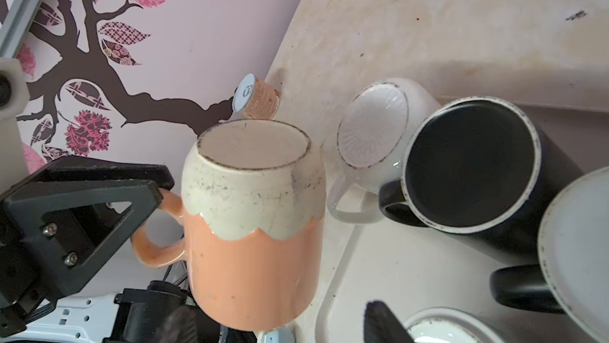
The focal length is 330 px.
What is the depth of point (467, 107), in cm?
20.4
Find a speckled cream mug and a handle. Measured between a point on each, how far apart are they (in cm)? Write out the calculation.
Speckled cream mug: pixel (250, 209), depth ≈ 16.5 cm
Handle: pixel (519, 287), depth ≈ 17.8 cm
Gap across the image ≈ 15.0 cm
Depth gap = 17.8 − 16.5 = 1.3 cm
Distance = √(gap across the image² + depth gap²) = √(15.0² + 1.3²) = 15.1 cm
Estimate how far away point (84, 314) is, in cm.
41.6
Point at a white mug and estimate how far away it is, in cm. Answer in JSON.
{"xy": [388, 111], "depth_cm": 26.8}
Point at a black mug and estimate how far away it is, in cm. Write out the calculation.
Pixel: (486, 170)
Edge pixels: (452, 233), (520, 110)
Size in the image = √((520 − 452)² + (233 − 110)²) = 141 px
Physical size ≈ 7.2 cm
Distance = focal length × physical size / size in the image = 330 × 7.2 / 141 = 16.9 cm
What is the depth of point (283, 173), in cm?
16.8
